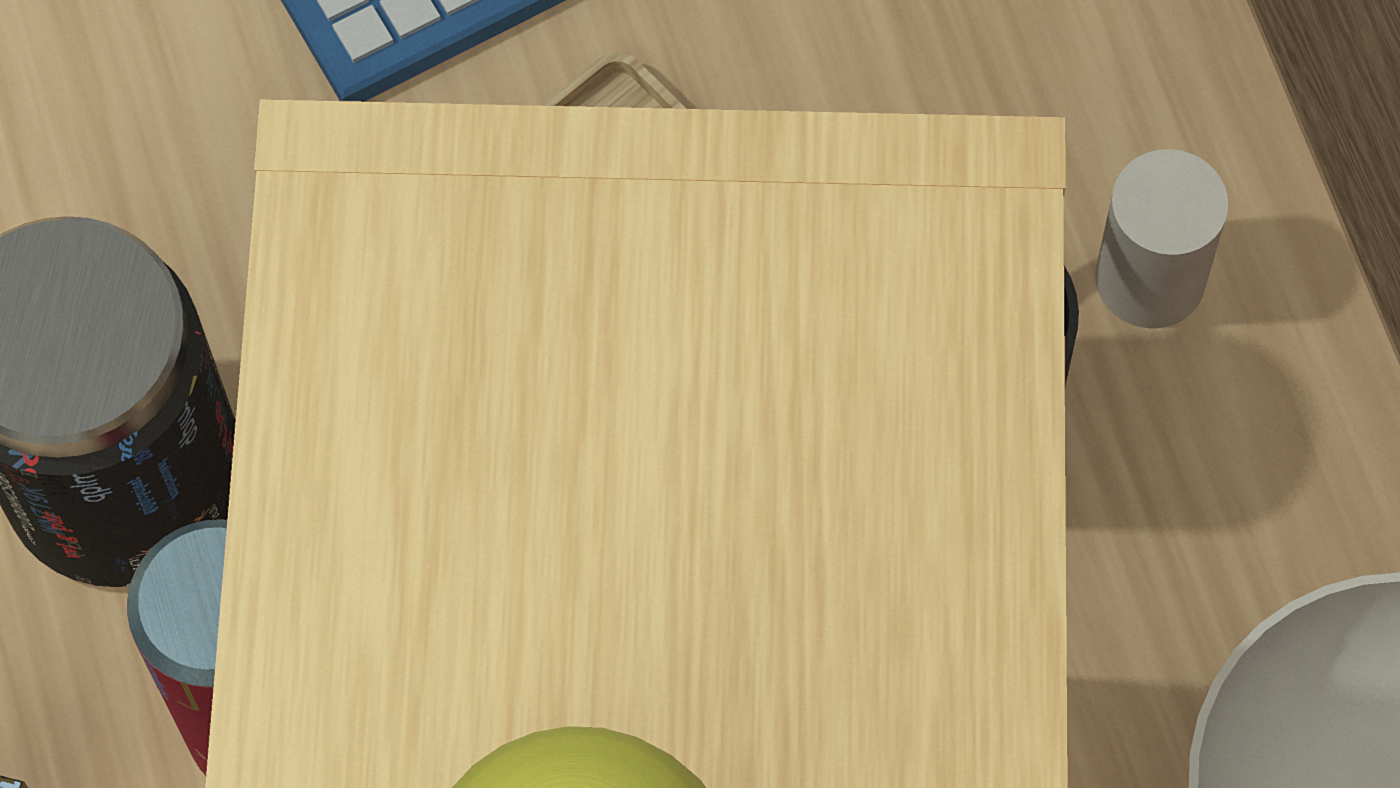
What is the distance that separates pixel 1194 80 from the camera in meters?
1.311

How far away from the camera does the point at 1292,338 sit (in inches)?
50.14

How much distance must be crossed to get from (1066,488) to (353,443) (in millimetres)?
486

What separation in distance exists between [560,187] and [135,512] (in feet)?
1.263

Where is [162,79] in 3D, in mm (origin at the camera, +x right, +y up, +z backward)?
(-193, 113, -1316)

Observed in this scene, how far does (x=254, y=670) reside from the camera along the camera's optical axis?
2.603 ft

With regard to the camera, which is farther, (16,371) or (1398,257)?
(1398,257)

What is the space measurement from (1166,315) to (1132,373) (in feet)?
0.076

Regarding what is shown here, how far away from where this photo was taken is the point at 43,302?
44.81 inches

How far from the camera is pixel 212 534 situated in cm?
110.9

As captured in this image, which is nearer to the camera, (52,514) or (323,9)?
(52,514)

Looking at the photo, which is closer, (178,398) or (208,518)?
(178,398)

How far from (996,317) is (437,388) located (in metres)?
0.126

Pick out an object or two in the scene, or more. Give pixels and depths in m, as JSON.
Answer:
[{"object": "jar", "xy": [104, 400], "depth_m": 1.126}]

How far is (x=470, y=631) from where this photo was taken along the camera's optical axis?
79.6 centimetres

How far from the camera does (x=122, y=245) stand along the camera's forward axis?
1.145 metres

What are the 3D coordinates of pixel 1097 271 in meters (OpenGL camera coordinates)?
(0.138, 0.043, -1.276)

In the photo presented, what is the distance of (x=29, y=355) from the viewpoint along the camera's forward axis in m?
1.132
